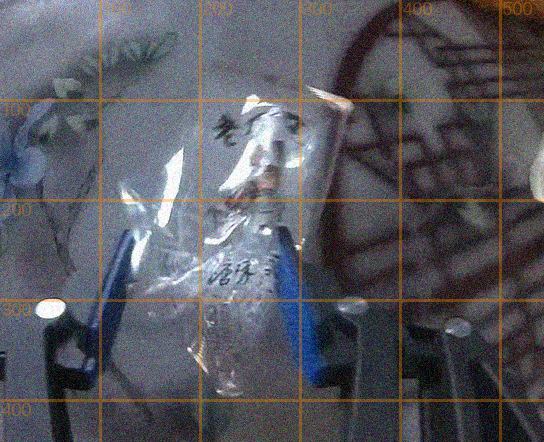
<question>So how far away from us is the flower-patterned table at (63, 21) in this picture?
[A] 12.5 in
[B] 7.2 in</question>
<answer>B</answer>
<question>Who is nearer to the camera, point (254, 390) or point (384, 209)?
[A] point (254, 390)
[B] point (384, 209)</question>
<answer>A</answer>
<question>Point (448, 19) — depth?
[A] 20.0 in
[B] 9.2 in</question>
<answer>B</answer>
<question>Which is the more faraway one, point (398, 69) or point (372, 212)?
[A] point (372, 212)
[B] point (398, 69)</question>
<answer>B</answer>
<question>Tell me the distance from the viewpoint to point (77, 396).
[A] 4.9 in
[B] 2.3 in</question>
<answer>A</answer>
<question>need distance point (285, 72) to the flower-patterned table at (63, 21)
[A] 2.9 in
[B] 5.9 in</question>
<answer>B</answer>
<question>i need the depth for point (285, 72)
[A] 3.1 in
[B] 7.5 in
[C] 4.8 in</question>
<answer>B</answer>
